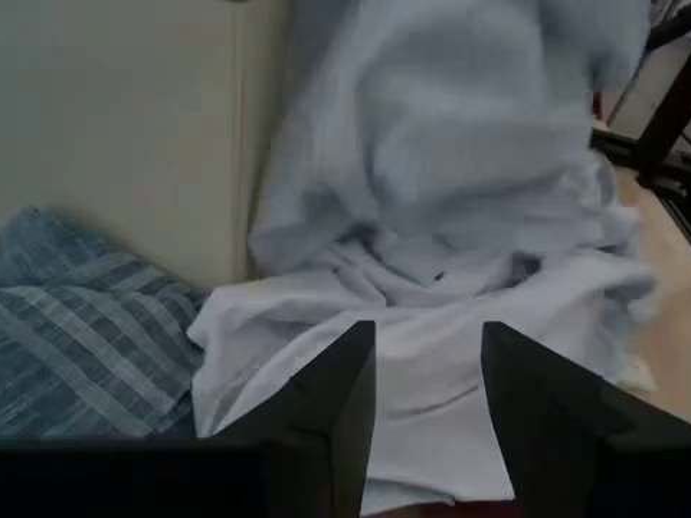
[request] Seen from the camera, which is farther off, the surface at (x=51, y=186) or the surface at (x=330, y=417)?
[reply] The surface at (x=51, y=186).
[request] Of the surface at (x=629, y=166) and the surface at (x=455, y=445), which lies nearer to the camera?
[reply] The surface at (x=455, y=445).
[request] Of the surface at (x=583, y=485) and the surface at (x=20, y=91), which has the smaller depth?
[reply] The surface at (x=583, y=485).
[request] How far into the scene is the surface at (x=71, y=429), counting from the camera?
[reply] Roughly 0.213 m.
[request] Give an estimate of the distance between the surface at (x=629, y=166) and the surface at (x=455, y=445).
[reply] Roughly 0.607 m.
